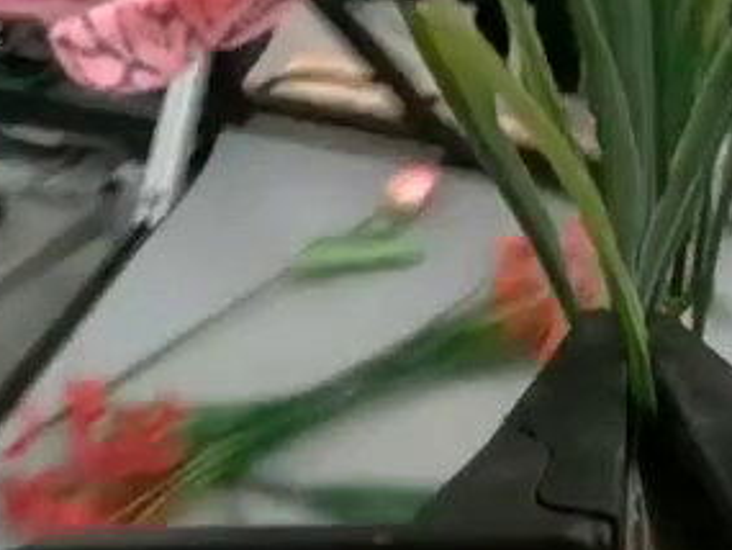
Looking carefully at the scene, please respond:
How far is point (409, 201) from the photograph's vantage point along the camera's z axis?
0.67 meters

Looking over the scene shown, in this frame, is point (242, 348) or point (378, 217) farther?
point (378, 217)

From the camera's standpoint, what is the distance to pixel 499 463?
66mm

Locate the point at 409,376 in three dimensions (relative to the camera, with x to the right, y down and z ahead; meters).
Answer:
(0.031, 0.067, 0.563)

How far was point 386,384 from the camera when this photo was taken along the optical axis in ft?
1.84

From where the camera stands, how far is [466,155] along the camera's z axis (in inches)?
27.83

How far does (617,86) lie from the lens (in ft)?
0.33

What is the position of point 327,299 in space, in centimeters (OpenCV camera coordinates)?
(-2.4, 1.7, 61.8)

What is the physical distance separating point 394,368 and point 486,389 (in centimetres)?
6.3

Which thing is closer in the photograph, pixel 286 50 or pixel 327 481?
pixel 327 481

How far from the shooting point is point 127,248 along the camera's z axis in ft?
2.15

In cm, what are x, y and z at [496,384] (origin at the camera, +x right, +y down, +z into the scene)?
(8.9, 7.3, 56.1)

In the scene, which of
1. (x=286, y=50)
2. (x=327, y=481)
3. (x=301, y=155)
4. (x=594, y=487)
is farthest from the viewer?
(x=286, y=50)

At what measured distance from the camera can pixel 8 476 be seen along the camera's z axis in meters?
0.52

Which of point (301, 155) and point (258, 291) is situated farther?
point (301, 155)

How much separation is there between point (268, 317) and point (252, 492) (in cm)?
13.6

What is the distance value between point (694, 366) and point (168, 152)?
64.3 centimetres

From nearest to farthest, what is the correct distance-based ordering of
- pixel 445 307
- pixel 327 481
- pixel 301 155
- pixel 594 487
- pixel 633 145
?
pixel 594 487 → pixel 633 145 → pixel 327 481 → pixel 445 307 → pixel 301 155

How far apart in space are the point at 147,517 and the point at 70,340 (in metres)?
0.15

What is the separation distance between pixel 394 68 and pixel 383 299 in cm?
18.5

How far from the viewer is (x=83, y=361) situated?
1.904ft

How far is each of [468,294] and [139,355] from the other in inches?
8.84

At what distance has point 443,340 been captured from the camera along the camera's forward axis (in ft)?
1.86
